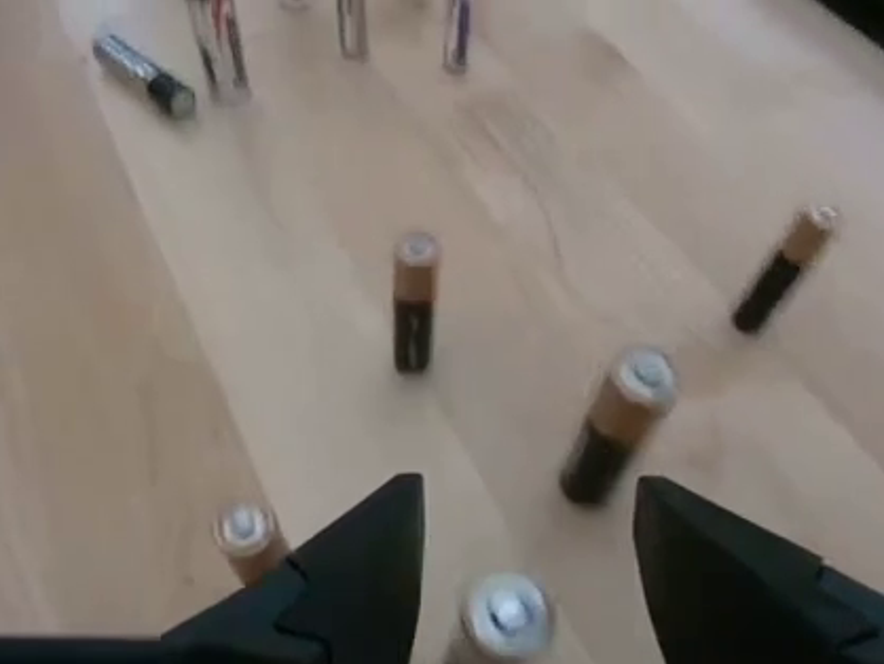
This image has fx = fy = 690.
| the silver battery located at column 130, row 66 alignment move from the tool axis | 0.12m left and 0.07m up |
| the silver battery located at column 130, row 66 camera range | 0.23m |
